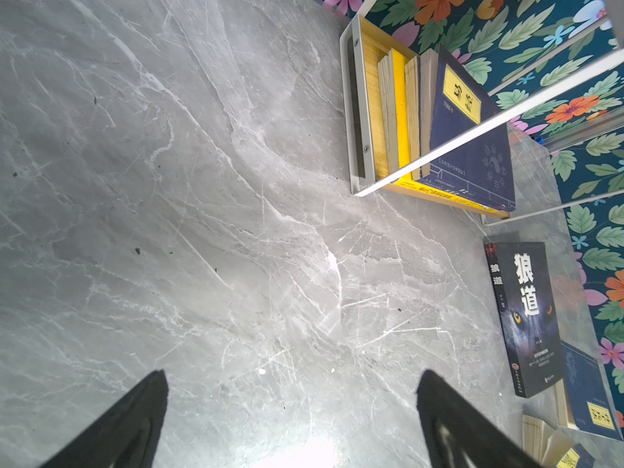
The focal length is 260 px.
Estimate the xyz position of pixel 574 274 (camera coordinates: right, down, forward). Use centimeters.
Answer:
(59.8, 8.6, 64.4)

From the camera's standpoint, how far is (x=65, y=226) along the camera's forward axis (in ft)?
0.51

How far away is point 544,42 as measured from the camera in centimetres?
48.2

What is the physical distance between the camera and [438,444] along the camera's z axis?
83 millimetres

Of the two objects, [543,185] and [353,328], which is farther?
[543,185]

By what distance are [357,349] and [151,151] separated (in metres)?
0.24

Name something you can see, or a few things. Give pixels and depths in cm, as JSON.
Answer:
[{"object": "wolf-eye book", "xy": [526, 320], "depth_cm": 44.0}]

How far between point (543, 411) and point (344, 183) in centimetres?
47.6

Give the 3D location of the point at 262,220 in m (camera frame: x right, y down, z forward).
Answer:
(-0.046, -0.011, 0.231)

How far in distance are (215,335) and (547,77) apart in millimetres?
746

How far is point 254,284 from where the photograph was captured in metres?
0.21

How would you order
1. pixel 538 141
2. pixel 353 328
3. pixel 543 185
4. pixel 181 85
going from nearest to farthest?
pixel 181 85 < pixel 353 328 < pixel 543 185 < pixel 538 141

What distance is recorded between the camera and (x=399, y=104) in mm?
289

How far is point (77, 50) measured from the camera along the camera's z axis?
0.18m

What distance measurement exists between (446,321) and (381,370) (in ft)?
0.43

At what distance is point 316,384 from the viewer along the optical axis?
0.23m

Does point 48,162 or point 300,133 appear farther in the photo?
point 300,133

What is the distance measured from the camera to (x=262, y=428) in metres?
0.20
